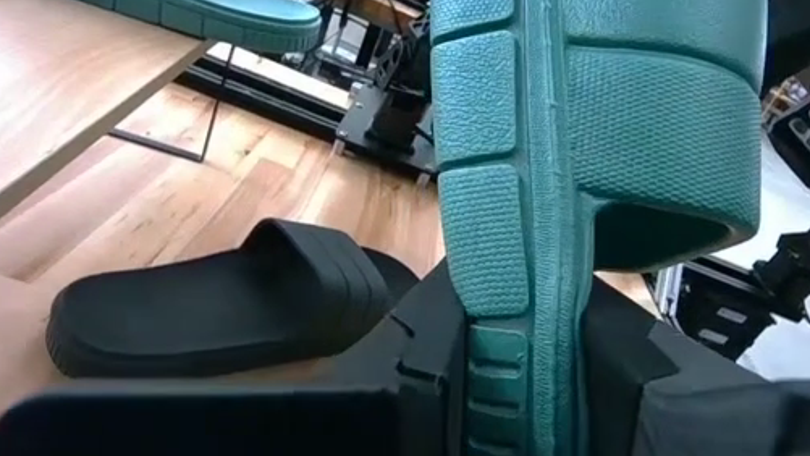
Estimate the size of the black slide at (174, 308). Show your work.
Actual span ~ 23.9 cm
Edge pixels: (47, 331), (406, 268)
Span in pixels = sqrt((406 - 47)**2 + (331 - 268)**2) = 364 px
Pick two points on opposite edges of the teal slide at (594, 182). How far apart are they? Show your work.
Actual span ~ 5.6 cm
Edge pixels: (438, 182), (759, 182)
Span in pixels = 759 - 438 = 321 px
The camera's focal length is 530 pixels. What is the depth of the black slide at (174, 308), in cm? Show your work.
Distance from the camera = focal length * actual span / span in pixels = 530 * 23.9 / 364 = 34.8 cm
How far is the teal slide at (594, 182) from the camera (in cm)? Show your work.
Distance from the camera = focal length * actual span / span in pixels = 530 * 5.6 / 321 = 9.2 cm
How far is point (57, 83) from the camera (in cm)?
24.8
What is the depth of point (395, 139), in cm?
65.6
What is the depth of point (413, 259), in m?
0.515
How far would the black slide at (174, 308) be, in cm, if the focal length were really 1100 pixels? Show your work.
Distance from the camera = focal length * actual span / span in pixels = 1100 * 23.9 / 364 = 72.2 cm
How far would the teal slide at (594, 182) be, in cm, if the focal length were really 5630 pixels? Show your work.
Distance from the camera = focal length * actual span / span in pixels = 5630 * 5.6 / 321 = 98.2 cm
